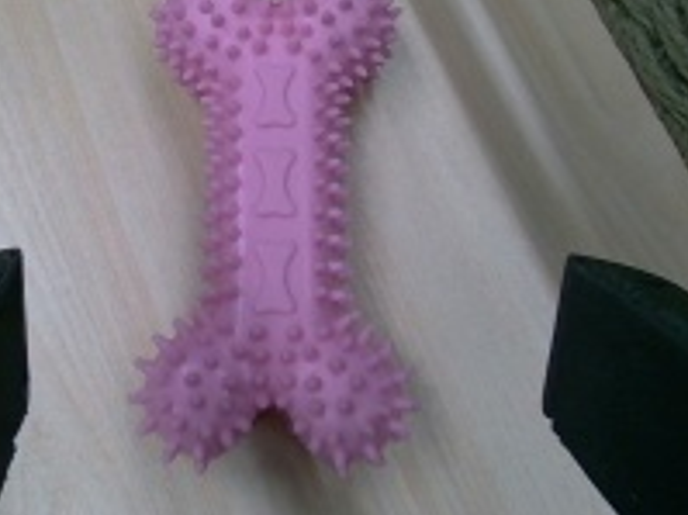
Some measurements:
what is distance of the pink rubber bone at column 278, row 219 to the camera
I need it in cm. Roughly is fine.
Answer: 16 centimetres
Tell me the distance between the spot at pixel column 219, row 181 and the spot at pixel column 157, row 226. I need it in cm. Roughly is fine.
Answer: 3 centimetres
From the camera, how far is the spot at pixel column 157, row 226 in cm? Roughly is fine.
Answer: 18 centimetres
